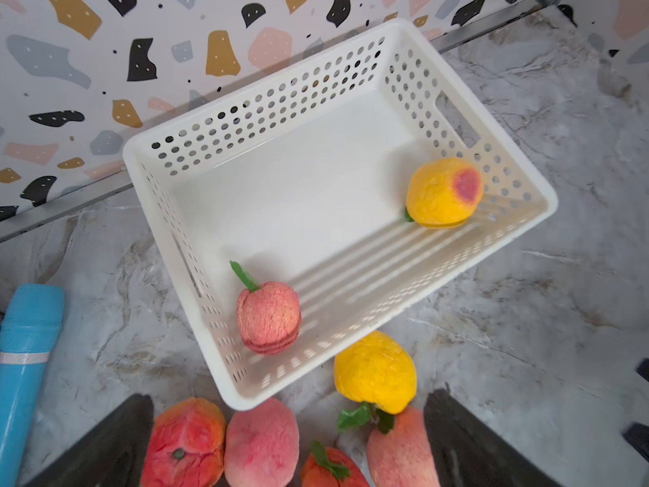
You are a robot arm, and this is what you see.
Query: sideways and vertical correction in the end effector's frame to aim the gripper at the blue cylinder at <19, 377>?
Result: left by 24.5cm / down by 12.5cm
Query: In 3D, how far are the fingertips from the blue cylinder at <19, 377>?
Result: about 29.9cm
